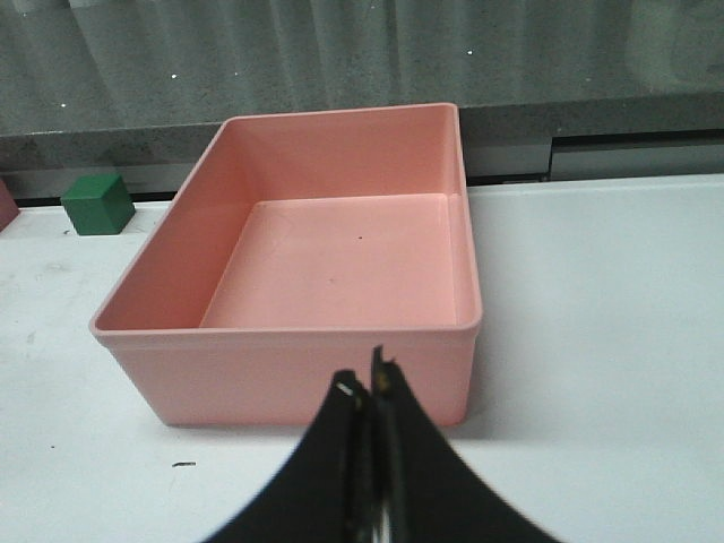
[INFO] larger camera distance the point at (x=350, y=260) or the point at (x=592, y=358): point at (x=350, y=260)
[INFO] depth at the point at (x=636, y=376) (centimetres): 39.7
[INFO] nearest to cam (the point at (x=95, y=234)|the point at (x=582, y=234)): point at (x=582, y=234)
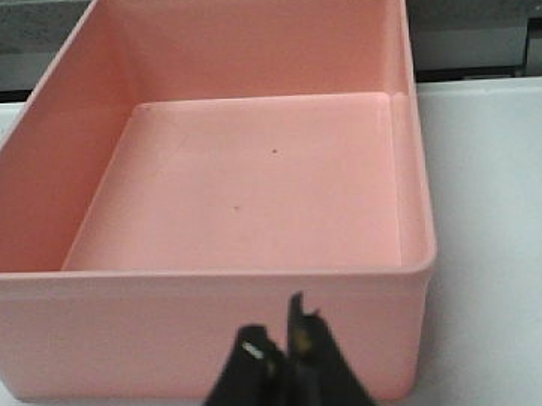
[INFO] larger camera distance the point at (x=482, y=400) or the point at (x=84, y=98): point at (x=84, y=98)
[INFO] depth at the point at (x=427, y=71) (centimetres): 62.4
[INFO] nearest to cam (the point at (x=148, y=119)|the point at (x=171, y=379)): point at (x=171, y=379)
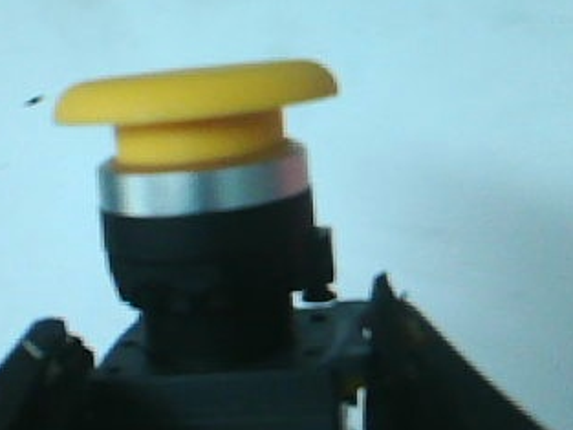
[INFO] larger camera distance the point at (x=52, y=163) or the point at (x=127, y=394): point at (x=52, y=163)
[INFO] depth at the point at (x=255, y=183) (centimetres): 10.1
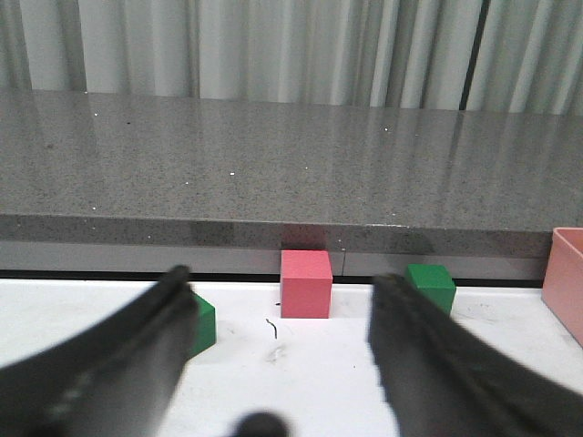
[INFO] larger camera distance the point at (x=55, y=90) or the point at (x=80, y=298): point at (x=55, y=90)
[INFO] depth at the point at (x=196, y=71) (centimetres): 113.9
